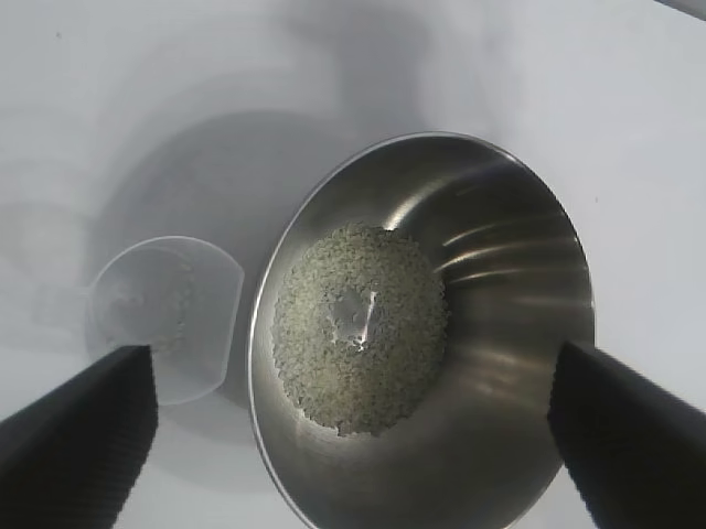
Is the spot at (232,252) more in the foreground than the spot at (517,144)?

yes

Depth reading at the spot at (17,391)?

The spot at (17,391) sits about 28.6 centimeters away.

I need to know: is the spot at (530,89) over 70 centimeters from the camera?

no

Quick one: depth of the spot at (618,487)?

Estimated at 9.8 centimeters.

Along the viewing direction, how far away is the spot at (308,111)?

Looks like 34.0 centimeters.

